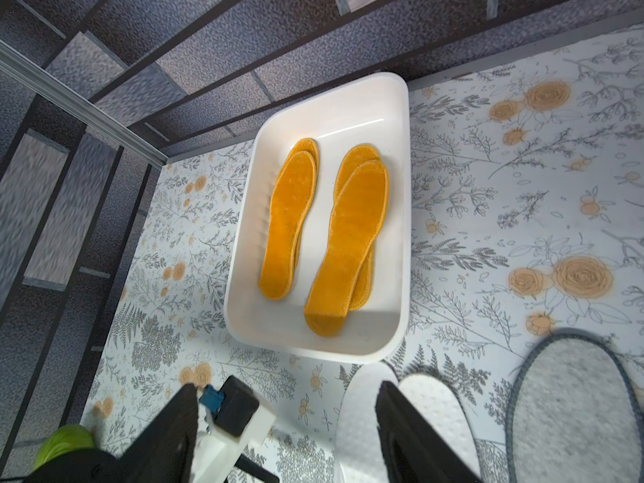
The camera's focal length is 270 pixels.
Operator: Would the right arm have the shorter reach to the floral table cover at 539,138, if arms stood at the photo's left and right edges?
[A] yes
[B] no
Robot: [A] yes
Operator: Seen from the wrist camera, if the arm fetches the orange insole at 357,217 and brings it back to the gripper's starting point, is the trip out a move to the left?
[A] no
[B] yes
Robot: [A] no
